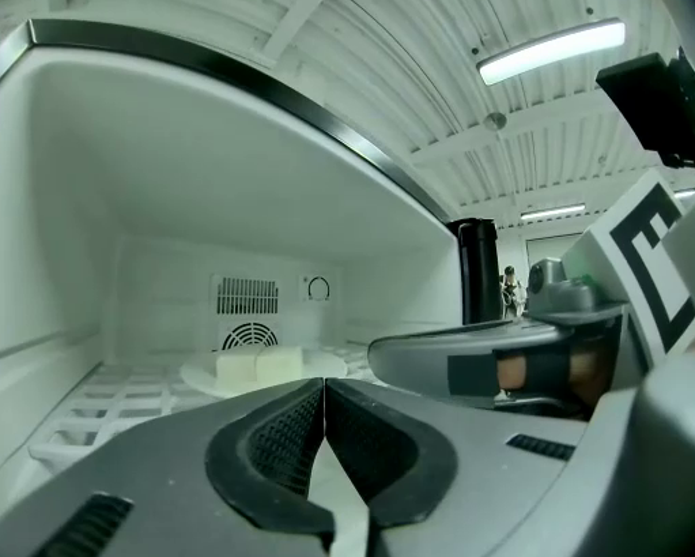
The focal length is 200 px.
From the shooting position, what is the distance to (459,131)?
2.785 meters

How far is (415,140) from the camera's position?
309.3cm

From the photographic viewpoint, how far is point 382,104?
2373 mm

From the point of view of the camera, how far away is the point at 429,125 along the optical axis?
2.750m

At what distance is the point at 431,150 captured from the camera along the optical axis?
318.0 centimetres

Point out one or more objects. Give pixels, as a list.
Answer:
- pale plate [201, 375]

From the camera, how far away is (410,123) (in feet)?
8.932

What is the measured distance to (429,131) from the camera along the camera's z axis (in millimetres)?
2861

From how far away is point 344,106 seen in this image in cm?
216.5
